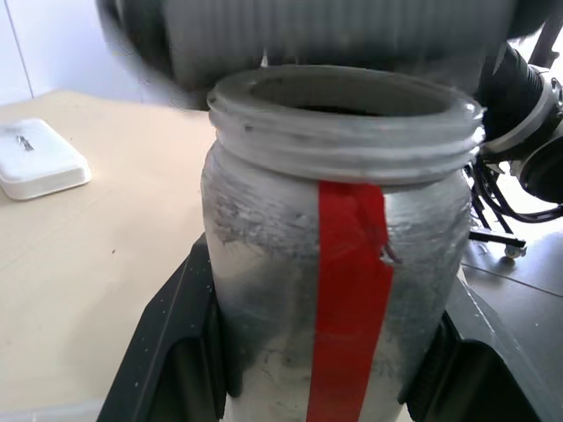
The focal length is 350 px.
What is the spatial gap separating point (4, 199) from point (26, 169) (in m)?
0.04

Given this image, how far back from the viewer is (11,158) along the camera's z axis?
38.4 cm

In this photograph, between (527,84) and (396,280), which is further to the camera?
(527,84)

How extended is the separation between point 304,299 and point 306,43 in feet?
0.13

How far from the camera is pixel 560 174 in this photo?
234mm

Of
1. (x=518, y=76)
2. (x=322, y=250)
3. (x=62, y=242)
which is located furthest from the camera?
(x=62, y=242)

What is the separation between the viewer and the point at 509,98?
0.690ft

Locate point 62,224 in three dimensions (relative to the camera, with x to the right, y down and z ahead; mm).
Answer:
(-210, 12, 329)

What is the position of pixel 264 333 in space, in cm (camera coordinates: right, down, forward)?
(-0.3, 2.0, 5.8)

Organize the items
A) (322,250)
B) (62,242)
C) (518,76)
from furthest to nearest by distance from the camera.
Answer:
(62,242)
(518,76)
(322,250)

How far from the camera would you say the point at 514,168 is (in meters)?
0.25

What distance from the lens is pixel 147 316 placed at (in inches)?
2.44

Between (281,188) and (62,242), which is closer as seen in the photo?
(281,188)

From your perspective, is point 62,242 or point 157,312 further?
point 62,242

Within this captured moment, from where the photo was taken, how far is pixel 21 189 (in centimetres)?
35.6

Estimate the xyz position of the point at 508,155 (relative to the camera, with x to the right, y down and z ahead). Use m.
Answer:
(0.159, -0.040, 0.241)

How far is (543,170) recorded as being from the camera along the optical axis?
236 millimetres

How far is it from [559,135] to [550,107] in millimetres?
21

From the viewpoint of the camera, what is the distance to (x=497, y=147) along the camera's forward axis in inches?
9.19

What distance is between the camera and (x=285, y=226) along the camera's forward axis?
0.172ft

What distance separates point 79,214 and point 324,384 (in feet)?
1.16
